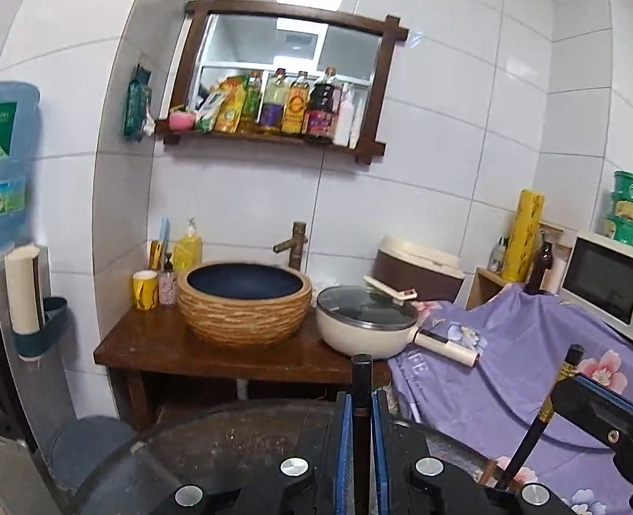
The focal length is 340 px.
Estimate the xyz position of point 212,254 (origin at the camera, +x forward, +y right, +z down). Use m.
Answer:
(1.170, -0.365, -0.018)

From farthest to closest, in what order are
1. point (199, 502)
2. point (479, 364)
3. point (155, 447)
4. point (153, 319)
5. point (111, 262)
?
point (153, 319), point (111, 262), point (479, 364), point (155, 447), point (199, 502)

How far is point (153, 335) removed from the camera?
0.85 metres

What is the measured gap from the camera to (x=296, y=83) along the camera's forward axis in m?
0.99

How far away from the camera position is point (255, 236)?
117.5cm

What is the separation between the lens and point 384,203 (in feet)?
3.94

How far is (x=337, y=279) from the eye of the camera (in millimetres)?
1247

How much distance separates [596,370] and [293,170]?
1100 mm

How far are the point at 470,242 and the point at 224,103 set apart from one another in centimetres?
104.1

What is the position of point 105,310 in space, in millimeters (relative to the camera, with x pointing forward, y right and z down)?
(816, -590, 118)

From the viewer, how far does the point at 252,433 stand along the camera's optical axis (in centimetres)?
55.6

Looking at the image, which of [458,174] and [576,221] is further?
[458,174]

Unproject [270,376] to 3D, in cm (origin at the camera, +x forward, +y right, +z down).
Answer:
(78.6, -11.5, 28.1)

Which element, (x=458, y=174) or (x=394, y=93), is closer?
(x=394, y=93)

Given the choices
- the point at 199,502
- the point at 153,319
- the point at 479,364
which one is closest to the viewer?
the point at 199,502

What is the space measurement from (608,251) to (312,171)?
3.236ft

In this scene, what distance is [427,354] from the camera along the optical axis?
33.16 inches

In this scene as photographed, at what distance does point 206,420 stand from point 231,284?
529mm

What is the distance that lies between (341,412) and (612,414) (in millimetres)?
107

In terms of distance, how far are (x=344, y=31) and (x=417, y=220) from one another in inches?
29.95

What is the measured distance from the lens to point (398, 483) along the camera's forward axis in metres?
0.07

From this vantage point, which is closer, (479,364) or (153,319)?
(479,364)

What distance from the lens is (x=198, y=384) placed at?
99.8 centimetres
